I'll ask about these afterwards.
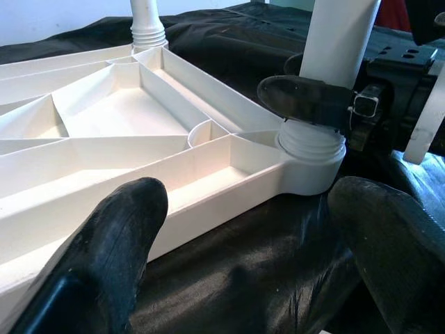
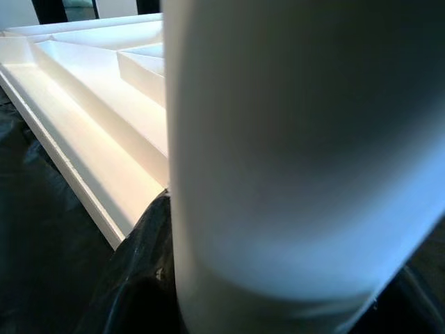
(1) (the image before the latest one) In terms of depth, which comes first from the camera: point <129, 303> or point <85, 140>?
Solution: point <129, 303>
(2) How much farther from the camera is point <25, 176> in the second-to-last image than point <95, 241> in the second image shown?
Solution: 5.2 cm
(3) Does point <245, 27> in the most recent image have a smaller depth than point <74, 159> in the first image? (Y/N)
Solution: Y
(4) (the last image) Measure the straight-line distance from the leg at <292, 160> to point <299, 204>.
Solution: 0.9 cm
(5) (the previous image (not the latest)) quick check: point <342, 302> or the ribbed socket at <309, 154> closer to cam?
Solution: point <342, 302>
